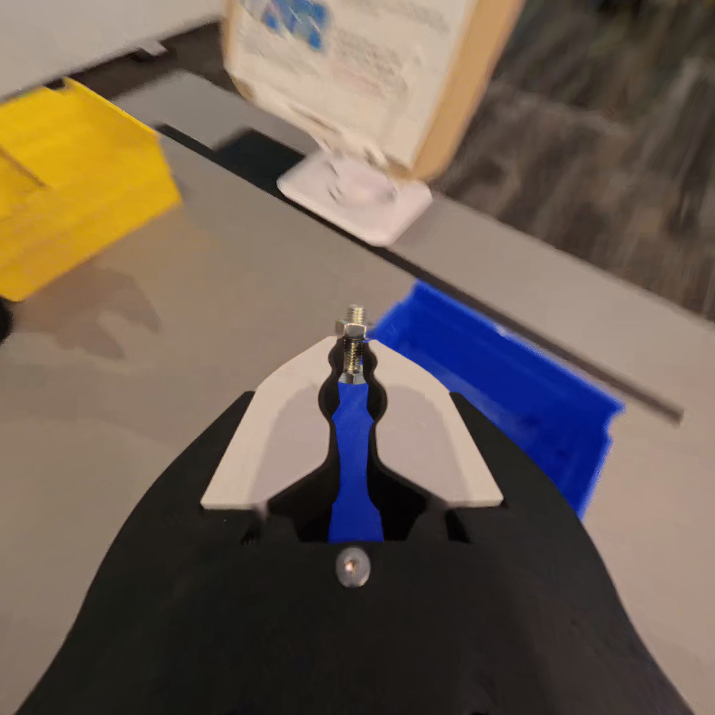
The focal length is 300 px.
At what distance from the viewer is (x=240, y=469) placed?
7.1 cm

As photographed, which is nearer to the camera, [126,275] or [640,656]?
[640,656]

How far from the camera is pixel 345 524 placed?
29.9 centimetres

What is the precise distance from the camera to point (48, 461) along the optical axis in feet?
1.045

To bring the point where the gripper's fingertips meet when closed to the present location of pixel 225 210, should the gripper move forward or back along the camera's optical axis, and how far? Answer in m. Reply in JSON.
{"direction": "forward", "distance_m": 0.342}

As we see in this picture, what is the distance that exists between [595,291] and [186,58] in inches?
126.31

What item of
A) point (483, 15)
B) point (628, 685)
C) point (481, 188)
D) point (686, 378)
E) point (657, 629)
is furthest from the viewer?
point (481, 188)

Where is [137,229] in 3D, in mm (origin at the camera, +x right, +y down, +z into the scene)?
(-341, -198, 464)

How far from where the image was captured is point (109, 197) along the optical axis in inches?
15.95

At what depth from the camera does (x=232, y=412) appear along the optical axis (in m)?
0.088

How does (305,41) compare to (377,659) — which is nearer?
(377,659)

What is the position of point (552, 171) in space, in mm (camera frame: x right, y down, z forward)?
(1107, -1061, 1707)

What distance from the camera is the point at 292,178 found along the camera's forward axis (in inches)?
20.47

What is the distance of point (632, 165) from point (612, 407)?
234.7 cm

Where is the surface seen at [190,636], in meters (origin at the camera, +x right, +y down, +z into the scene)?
(-0.024, 0.040, 0.043)

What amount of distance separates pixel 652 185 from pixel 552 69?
1.362 meters

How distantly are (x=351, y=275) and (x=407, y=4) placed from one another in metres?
0.262

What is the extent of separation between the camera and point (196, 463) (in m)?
0.073

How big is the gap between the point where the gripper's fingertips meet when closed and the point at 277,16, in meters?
0.421

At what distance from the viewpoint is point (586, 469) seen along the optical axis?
0.237 metres

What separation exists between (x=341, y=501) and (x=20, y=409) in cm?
37.9

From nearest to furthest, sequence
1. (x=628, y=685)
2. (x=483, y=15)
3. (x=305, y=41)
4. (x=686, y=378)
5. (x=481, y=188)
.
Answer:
(x=628, y=685), (x=483, y=15), (x=305, y=41), (x=686, y=378), (x=481, y=188)

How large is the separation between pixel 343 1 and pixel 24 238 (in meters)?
0.444

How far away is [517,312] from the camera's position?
415 millimetres

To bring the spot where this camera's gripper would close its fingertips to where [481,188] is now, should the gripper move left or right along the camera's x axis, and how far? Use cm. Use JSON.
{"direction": "right", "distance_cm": 67.3}

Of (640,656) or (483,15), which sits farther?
(483,15)

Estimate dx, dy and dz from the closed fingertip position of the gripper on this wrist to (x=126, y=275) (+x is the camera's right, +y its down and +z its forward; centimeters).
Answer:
(-32.6, -11.0, 28.0)
